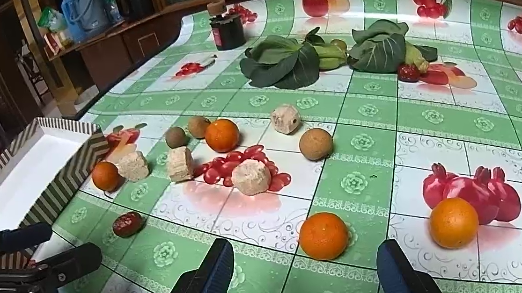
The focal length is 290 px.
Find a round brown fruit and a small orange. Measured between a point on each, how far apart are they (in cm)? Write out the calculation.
Round brown fruit: at (316, 142), depth: about 23.1 cm
Small orange: at (223, 134), depth: about 25.6 cm
Difference in the image plane: about 8.4 cm
Depth difference = 25.6 - 23.1 = 2.5 cm
Distance = sqrt(difference in the image plane^2 + depth difference^2) = sqrt(8.4^2 + 2.5^2) = 8.8 cm
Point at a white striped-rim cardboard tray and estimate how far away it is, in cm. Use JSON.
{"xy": [62, 185], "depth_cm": 23.8}
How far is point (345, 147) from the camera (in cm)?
25.4
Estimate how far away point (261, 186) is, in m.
0.224
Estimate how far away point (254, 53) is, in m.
0.352
